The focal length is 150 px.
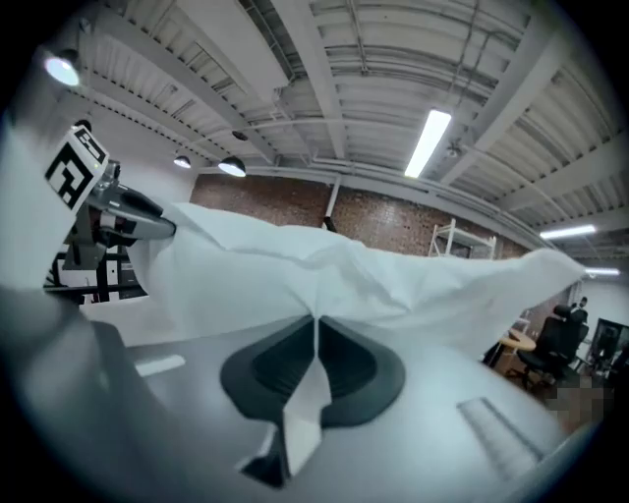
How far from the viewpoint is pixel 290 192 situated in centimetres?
340.2

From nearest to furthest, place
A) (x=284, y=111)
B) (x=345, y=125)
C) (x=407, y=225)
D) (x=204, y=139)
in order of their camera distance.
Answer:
(x=284, y=111) < (x=345, y=125) < (x=407, y=225) < (x=204, y=139)

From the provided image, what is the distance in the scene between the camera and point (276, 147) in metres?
3.183

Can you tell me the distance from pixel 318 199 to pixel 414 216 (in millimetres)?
2001

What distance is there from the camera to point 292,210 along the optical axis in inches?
131.72

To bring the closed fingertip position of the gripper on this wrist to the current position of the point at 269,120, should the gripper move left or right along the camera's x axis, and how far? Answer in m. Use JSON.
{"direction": "left", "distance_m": 0.850}

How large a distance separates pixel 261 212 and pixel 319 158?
1.932 meters

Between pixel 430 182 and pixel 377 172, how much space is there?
957mm

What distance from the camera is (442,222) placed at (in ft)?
7.793

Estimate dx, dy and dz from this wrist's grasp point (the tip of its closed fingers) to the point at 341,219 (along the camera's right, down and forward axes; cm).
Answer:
(52.6, -56.3, 289.3)

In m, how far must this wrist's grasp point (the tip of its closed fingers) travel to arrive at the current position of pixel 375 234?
2.919

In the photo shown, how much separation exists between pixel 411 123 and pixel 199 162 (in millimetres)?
6727

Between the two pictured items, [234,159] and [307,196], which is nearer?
[234,159]

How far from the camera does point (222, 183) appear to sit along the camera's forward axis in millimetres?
4211

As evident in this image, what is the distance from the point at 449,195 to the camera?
2107 mm

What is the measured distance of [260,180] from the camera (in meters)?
3.710

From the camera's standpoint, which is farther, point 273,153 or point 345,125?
point 273,153

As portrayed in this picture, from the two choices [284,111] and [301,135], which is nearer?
[284,111]

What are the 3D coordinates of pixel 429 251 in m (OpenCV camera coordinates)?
(2.108, 0.143, 2.357)

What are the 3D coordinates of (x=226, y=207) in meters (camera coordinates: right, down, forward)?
(-2.716, -1.108, 4.029)

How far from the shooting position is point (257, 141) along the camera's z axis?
8.902ft

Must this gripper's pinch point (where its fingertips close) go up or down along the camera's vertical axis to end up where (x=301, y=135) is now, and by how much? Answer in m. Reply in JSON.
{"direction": "up", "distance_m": 1.988}

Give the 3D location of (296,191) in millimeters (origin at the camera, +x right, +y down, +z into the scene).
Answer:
(-469, -1253, 3357)

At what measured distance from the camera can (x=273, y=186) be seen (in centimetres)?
356.1

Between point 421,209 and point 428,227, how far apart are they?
1.226ft

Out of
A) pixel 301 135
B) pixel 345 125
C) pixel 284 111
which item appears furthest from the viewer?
pixel 301 135

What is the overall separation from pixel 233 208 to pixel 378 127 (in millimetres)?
4045
